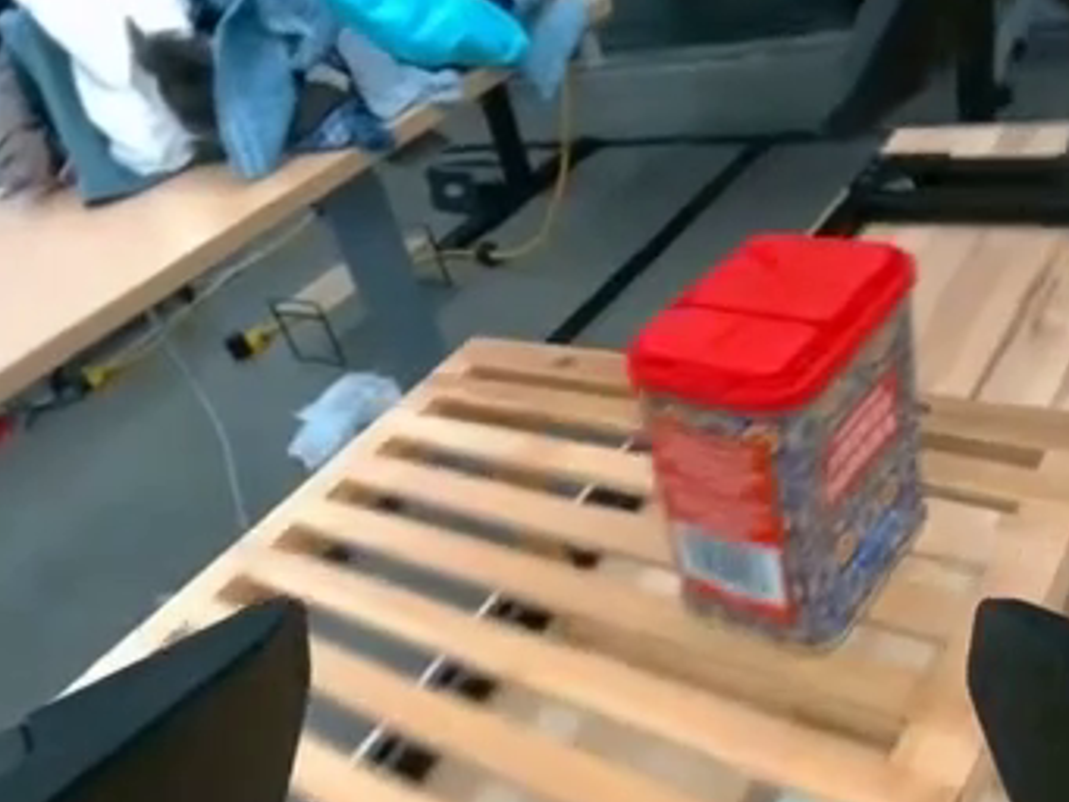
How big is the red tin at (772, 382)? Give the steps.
Actual size ≈ 10.1 cm
Edges: (765, 236), (786, 642)
Size in pixels = sqrt((786 - 765)^2 + (642 - 236)^2) = 407 px
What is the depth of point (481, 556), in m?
0.32
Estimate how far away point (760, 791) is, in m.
0.24
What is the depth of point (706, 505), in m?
0.24
